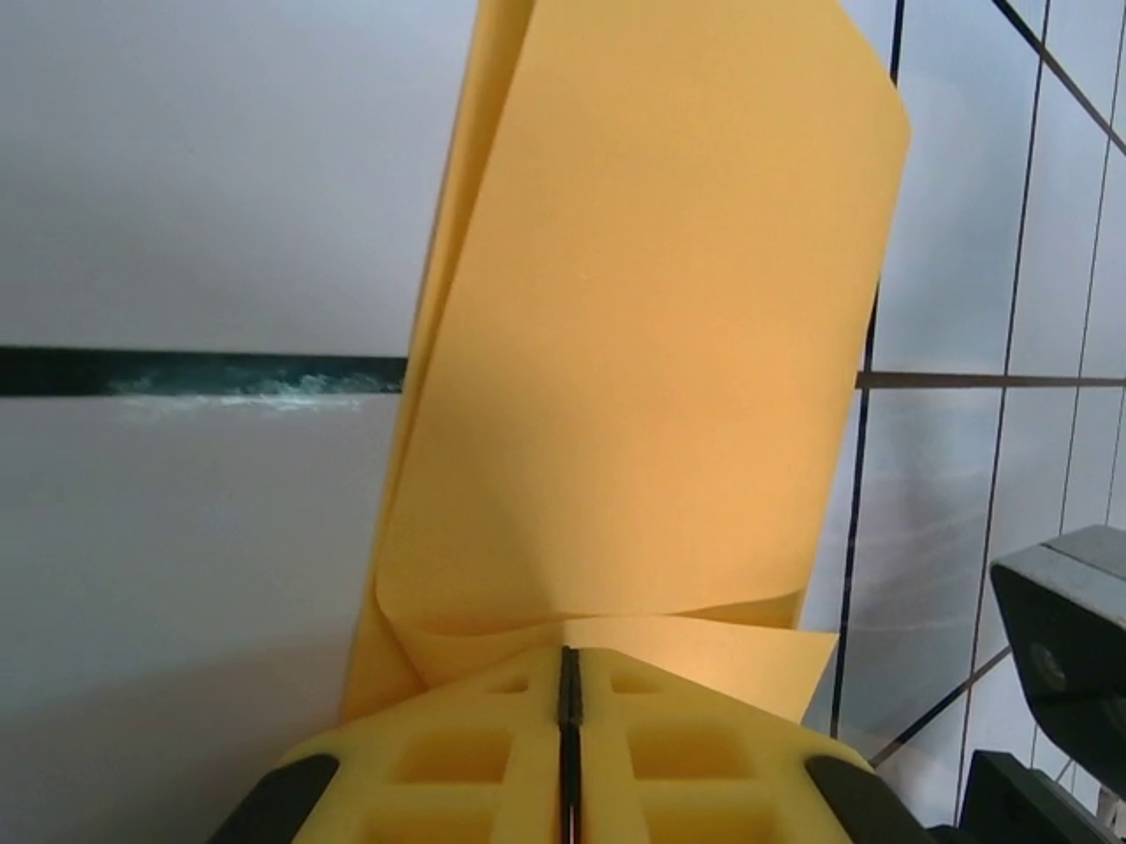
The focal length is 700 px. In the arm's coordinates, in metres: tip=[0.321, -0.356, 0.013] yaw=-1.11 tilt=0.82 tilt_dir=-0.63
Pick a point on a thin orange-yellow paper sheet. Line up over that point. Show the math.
Thin orange-yellow paper sheet: pixel (674, 171)
Going straight down, the gripper lands at: (548, 668)
Error right in the image ≈ 0.021 m
Error up in the image ≈ 0.070 m
Image right, in the arm's axes = (cos(yaw), sin(yaw)) = (cos(-1.11), sin(-1.11)) = (0.445, -0.896)
Image up, in the arm's axes = (-sin(yaw), cos(yaw)) = (0.896, 0.445)
Move = error right · image right + error up · image up = 0.021 · (0.445, -0.896) + 0.070 · (0.896, 0.445) = (0.072, 0.012) m
New position = tip + move = (0.321, -0.356) + (0.072, 0.012) = (0.393, -0.344) m
Length of the move = √(0.072² + 0.012²) = 0.073 m
Lined up already (within 0.02 m)? 0.073 ≥ 0.02, so no
